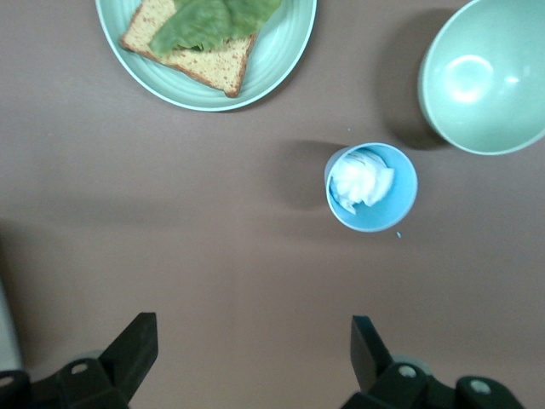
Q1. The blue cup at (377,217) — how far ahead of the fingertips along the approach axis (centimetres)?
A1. 15 cm

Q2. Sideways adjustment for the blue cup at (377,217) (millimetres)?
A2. Right by 105 mm

